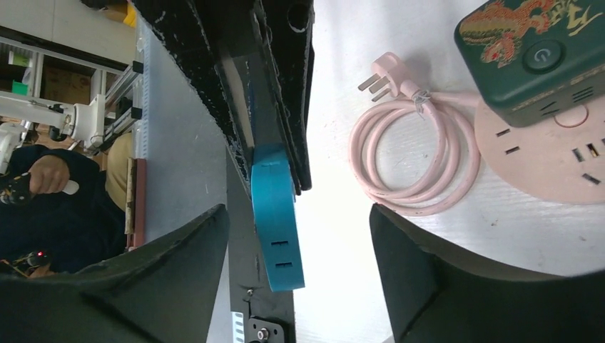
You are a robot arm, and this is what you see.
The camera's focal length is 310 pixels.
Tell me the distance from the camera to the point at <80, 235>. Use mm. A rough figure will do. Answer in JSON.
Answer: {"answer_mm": 812}
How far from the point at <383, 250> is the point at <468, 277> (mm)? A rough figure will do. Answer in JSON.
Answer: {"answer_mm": 63}
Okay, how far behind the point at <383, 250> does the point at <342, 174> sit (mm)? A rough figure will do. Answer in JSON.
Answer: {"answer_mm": 191}
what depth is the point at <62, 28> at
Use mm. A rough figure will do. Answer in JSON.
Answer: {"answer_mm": 2302}
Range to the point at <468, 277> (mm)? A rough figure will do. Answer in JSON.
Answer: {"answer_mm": 63}
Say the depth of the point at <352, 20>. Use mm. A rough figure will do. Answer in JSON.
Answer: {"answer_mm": 326}
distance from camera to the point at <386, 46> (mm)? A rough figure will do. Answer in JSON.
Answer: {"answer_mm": 295}
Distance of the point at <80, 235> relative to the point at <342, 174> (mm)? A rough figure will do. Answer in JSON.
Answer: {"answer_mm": 819}
